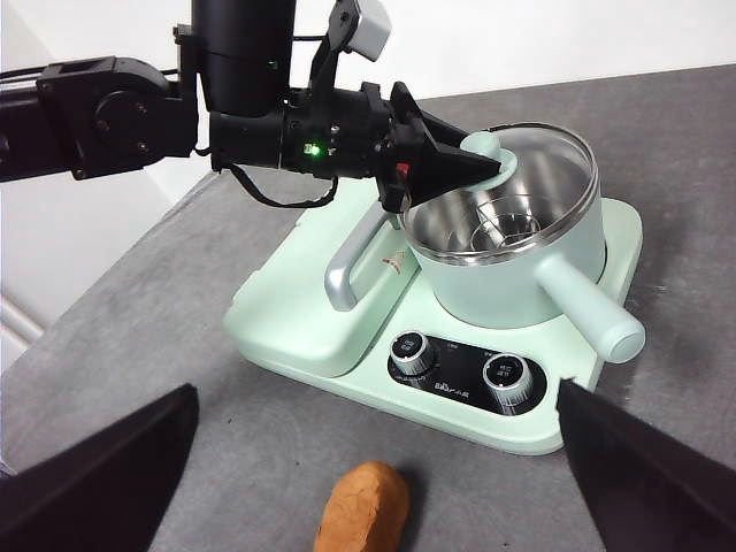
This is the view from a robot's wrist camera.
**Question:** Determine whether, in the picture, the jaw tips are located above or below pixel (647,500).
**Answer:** above

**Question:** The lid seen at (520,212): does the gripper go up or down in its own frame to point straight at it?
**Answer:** down

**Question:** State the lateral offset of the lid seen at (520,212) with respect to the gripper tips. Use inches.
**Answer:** right 4.8 inches

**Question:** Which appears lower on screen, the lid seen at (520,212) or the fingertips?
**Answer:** the fingertips

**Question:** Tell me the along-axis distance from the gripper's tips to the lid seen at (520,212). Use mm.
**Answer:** ~330 millimeters

